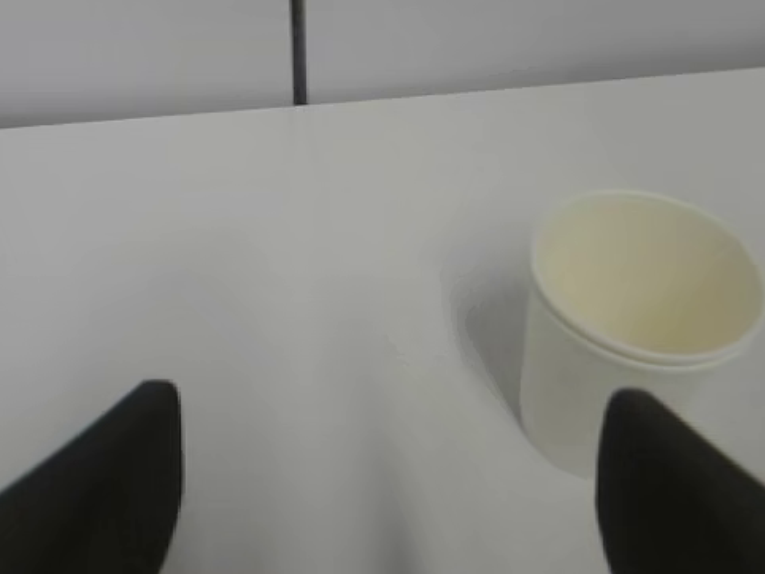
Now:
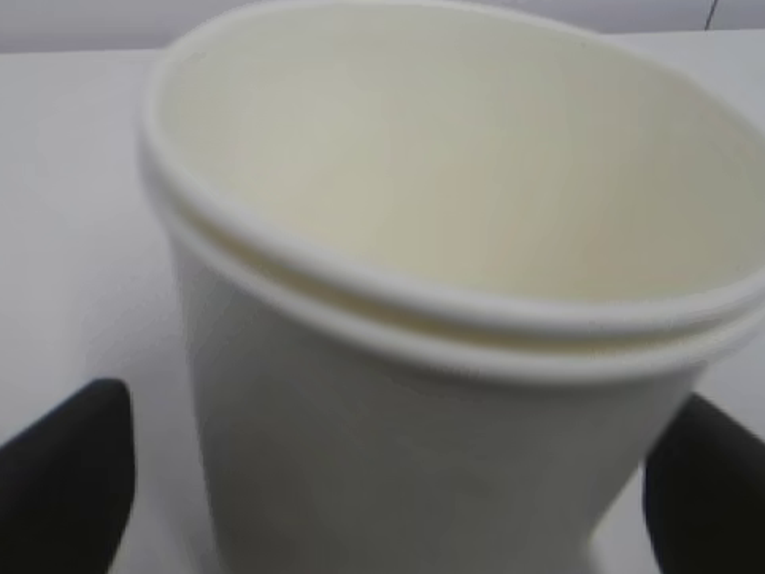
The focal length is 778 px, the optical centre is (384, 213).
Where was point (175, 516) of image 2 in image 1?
[502, 389]
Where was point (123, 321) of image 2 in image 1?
[465, 294]
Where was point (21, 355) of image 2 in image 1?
[424, 308]
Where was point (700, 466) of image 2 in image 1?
on the gripper
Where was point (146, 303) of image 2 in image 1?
[474, 285]
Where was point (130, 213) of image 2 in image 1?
[457, 227]
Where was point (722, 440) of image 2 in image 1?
on the gripper
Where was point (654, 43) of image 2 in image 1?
out of view
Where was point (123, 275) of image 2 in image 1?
[460, 267]
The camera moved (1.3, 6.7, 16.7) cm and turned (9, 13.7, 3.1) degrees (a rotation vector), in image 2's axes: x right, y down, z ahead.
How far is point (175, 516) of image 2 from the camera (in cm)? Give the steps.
In image 1: (502, 389)
Lens distortion: small
Corrected for the turn = (502, 389) rotated by (-9, -13.7, -3.1) degrees = (329, 520)
Disparity in x = 329 − 175 = 154 px
Pixels from centre = 329 − 384 = -55 px
Depth = (focal length × move right − pixels from centre × move ahead) ÷ disparity = (778 × 1.3 − (-55) × 16.7) ÷ 154 = (1011.4 − (-918.5)) ÷ 154 = 1929.9 ÷ 154 = 12.5 cm
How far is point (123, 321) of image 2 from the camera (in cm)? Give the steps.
In image 1: (465, 294)
Lens distortion: small
Corrected for the turn = (465, 294) rotated by (-9, -13.7, -3.1) degrees = (285, 422)
Disparity in x = 285 − 123 = 162 px
Pixels from centre = 285 − 384 = -99 px
Depth = (focal length × move right − pixels from centre × move ahead) ÷ disparity = (778 × 1.3 − (-99) × 16.7) ÷ 162 = (1011.4 − (-1653.3)) ÷ 162 = 2664.7 ÷ 162 = 16.4 cm
